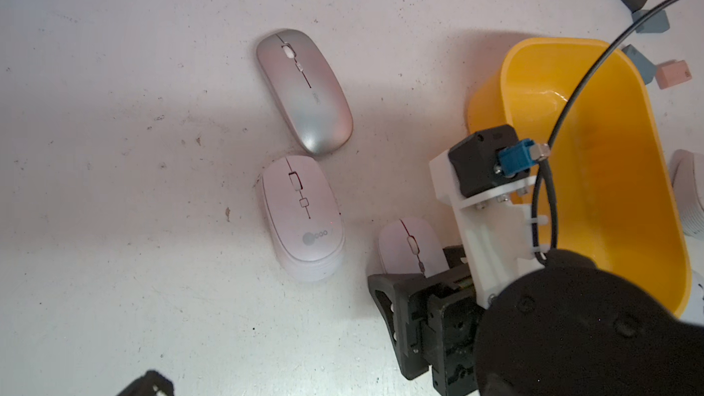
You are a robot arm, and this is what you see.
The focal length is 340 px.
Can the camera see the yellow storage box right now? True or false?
true
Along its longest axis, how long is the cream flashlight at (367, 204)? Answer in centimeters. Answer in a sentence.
There isn't a cream flashlight in this view.
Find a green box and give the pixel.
This photo doesn't show any green box.
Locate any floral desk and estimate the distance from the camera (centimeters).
I'd need a view that shows the floral desk, and this one doesn't.
